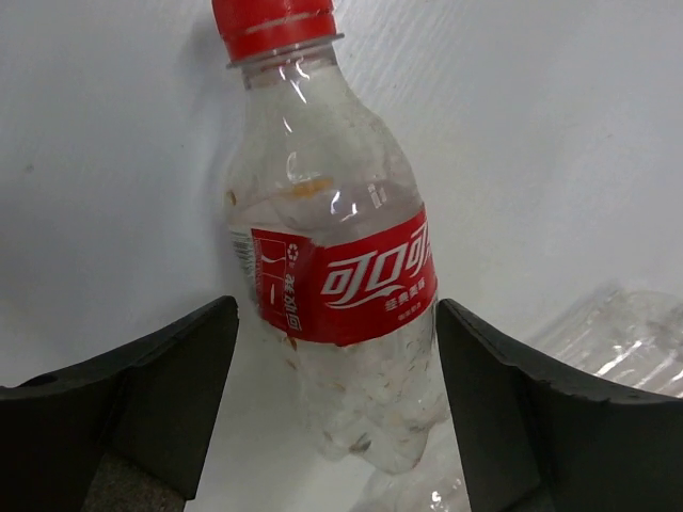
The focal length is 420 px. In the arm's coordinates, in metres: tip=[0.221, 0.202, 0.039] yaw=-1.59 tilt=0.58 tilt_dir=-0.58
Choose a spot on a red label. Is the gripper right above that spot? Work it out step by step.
Red label: at (347, 293)
Going straight down, the gripper lands at: (334, 306)
Error right in the image ~ -0.006 m, ignoring height (the point only appears right of the landing spot because of the viewpoint)
Error up in the image ~ 0.023 m
Image right, in the arm's axes = (cos(yaw), sin(yaw)) = (cos(-1.59), sin(-1.59)) = (-0.019, -1.000)
Image up, in the arm's axes = (-sin(yaw), cos(yaw)) = (1.000, -0.019)
Move = error right * image right + error up * image up = -0.006 * (-0.019, -1.000) + 0.023 * (1.000, -0.019) = (0.023, 0.006) m
New position = tip + move = (0.221, 0.202) + (0.023, 0.006) = (0.244, 0.208) m
Length of the move = sqrt(0.023**2 + 0.006**2) = 0.024 m
Lined up (within 0.02 m)? 0.024 >= 0.02, so no
